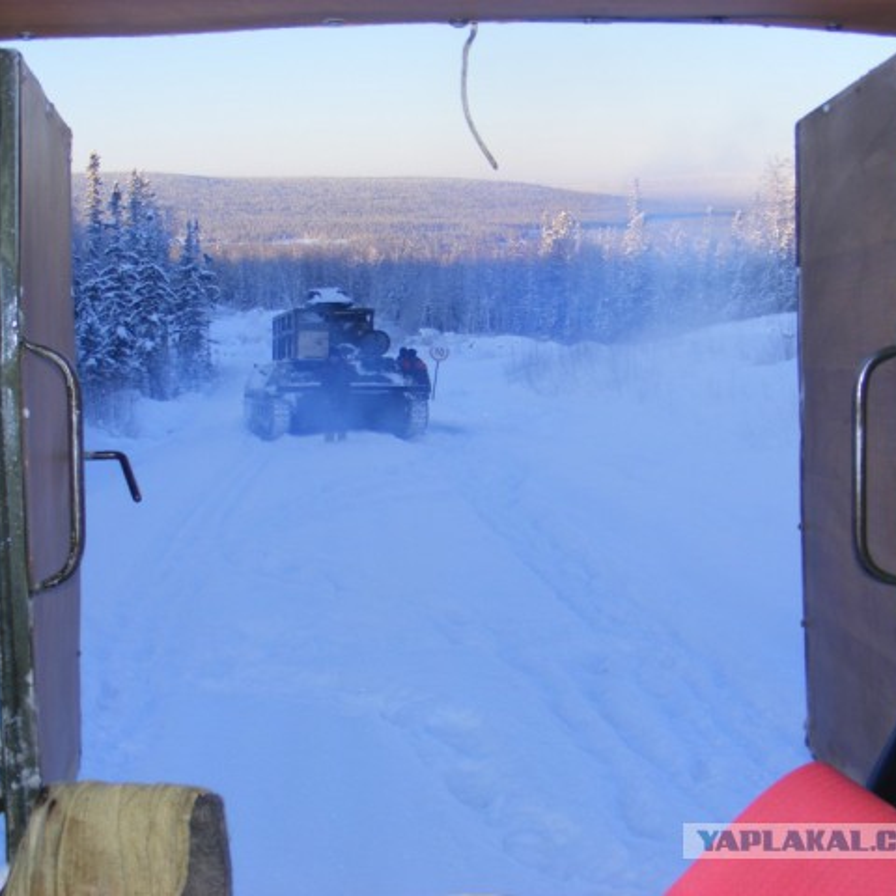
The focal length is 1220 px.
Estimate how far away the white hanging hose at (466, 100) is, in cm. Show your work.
Edges: (472, 23), (494, 172)
Actual size ≈ 35.9 cm
Size in the image = √((494 − 472)² + (172 − 23)²) = 151 px
Depth = focal length × actual size ÷ size in the image = 1220 × 35.9 ÷ 151 = 290.1 cm
